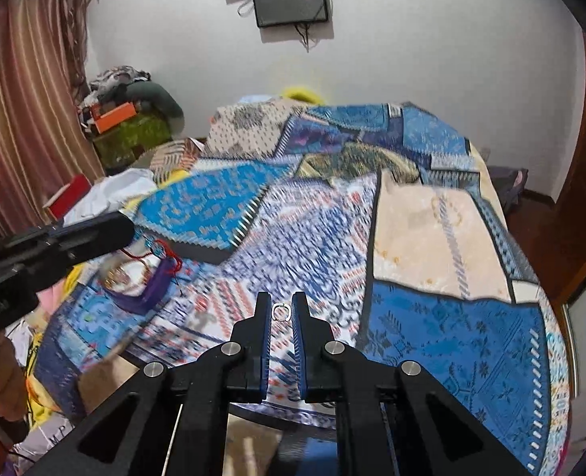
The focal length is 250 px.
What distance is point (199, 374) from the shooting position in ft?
0.20

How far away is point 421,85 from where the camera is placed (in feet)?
3.53

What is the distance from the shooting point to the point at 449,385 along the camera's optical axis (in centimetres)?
11.8

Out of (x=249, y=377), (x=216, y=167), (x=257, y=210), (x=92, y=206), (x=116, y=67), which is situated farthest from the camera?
(x=116, y=67)

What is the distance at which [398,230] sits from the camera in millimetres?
262

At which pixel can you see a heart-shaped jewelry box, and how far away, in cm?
[132,283], 23.9 cm

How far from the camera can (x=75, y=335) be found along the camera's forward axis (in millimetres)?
194

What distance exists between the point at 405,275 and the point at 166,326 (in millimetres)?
216

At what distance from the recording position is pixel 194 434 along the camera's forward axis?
4.2 centimetres

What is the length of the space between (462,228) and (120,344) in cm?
41.9

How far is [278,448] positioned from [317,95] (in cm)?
154.5

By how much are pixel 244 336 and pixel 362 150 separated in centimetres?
48.1

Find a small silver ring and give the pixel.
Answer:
(282, 311)

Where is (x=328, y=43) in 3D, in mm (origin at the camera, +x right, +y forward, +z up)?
(215, 1052, 1072)

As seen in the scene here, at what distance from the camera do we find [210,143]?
0.65 metres

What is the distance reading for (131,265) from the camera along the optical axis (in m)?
0.26

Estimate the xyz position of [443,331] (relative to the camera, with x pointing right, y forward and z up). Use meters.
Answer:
(0.121, 0.159, -0.073)

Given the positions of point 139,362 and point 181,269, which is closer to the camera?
point 139,362

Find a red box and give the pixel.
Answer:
(71,195)

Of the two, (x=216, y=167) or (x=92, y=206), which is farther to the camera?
(x=92, y=206)
